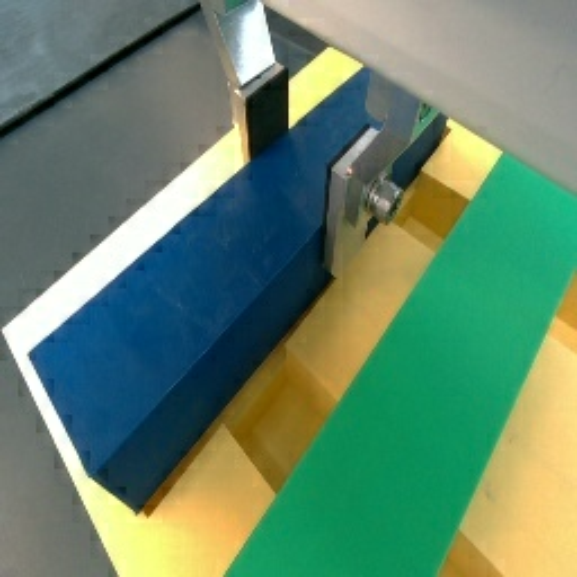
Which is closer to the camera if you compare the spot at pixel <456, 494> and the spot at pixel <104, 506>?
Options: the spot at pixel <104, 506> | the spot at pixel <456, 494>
the spot at pixel <456, 494>
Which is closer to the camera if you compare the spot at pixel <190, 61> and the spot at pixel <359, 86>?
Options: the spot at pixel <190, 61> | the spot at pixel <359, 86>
the spot at pixel <359, 86>
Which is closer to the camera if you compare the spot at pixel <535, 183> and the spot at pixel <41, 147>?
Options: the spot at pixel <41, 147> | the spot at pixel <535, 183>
the spot at pixel <535, 183>
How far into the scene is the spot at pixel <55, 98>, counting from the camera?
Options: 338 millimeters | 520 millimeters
338 millimeters
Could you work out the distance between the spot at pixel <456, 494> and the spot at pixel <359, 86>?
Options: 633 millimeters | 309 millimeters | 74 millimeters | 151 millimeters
151 millimeters
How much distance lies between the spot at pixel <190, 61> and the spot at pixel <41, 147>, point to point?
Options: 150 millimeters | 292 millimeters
150 millimeters
